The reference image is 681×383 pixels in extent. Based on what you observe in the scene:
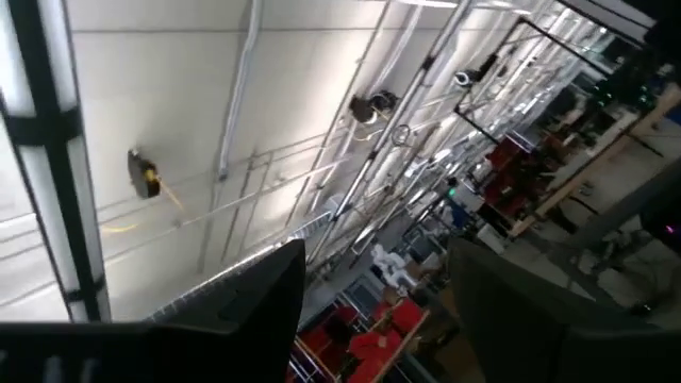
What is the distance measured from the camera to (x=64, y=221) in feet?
4.299

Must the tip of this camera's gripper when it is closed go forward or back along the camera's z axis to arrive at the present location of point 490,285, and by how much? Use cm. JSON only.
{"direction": "back", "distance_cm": 3.0}

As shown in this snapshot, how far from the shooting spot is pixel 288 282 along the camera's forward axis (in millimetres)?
81

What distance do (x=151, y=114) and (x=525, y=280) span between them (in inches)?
90.47

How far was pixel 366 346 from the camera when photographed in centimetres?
277.6

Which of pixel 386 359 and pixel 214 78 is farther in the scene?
pixel 386 359

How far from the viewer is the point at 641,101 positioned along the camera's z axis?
81.75 inches

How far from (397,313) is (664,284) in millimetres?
1858

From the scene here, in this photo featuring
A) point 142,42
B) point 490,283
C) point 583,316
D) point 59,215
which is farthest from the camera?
point 142,42

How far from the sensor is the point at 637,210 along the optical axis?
1938mm

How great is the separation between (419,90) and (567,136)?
1400 millimetres

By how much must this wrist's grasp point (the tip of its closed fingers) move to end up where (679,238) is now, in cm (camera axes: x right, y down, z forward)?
(175.9, 21.9, 167.4)

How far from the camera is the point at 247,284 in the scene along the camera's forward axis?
7.3 cm

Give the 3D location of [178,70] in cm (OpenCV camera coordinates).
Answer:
(-91.7, -68.7, 190.8)

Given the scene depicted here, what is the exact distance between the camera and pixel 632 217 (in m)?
1.984

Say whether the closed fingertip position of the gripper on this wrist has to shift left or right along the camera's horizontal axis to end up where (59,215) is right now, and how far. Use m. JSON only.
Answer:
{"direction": "left", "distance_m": 1.077}

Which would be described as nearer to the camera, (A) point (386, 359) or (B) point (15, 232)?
(B) point (15, 232)

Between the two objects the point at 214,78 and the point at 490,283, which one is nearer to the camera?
the point at 490,283

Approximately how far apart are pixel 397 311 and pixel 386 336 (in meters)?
0.319

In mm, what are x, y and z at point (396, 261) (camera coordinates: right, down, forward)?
(553, 689, 3495)

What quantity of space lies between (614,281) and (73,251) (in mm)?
3457

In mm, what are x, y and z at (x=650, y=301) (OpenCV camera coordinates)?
(1941, 680, 2135)

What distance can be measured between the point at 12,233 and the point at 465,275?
104.65 inches

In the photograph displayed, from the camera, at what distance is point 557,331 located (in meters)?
0.059

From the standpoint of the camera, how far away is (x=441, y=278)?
12.206 ft

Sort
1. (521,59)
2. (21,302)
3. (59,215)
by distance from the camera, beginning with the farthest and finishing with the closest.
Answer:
(521,59) → (21,302) → (59,215)

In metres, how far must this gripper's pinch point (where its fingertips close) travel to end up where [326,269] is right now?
5.752
